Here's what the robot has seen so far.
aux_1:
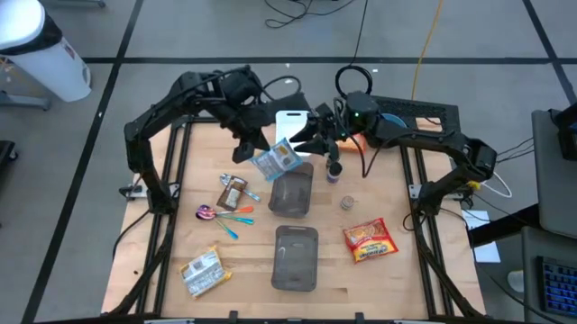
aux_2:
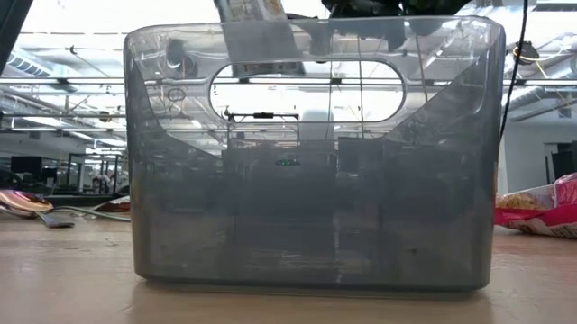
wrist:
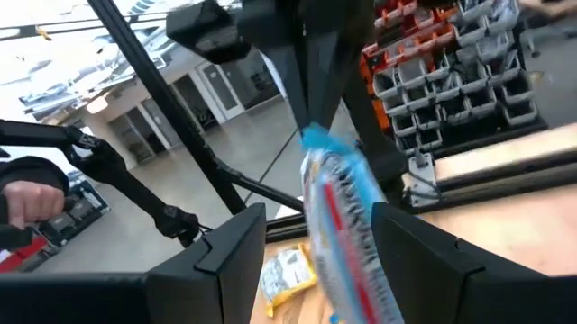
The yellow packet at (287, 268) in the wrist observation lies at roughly 0.6 m from the camera.
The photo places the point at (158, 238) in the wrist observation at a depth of 3.4 m.
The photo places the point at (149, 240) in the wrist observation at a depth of 3.5 m.
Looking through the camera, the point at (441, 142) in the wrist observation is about 2.1 m away.
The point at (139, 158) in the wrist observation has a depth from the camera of 5.3 m.
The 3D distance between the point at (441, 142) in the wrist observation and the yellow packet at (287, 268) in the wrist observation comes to 1.9 m.
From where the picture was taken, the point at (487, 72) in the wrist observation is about 1.8 m away.
